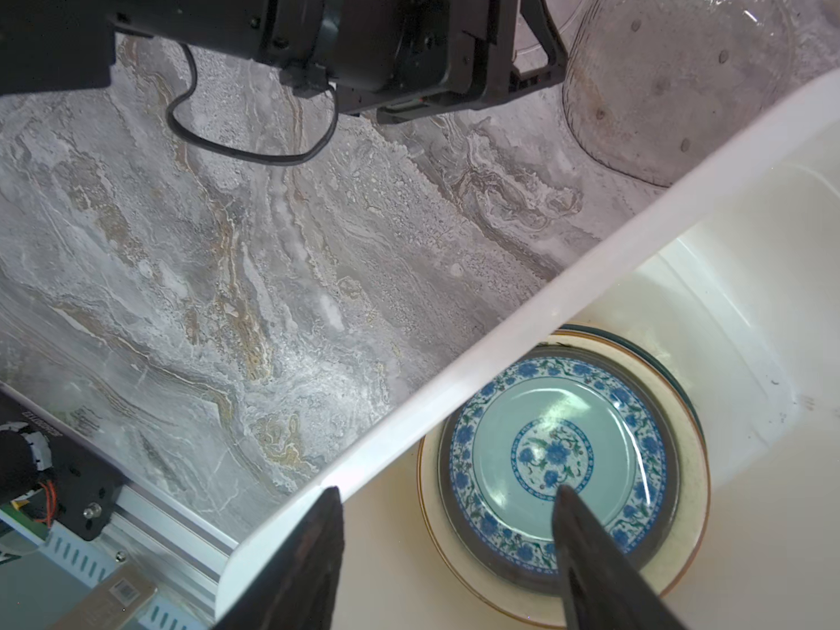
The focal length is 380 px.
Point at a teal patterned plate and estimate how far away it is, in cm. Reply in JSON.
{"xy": [565, 420], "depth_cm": 25.6}
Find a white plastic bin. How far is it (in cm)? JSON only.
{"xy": [795, 279], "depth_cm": 21.8}
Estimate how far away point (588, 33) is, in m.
0.290
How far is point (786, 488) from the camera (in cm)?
26.4
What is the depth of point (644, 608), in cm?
6.0
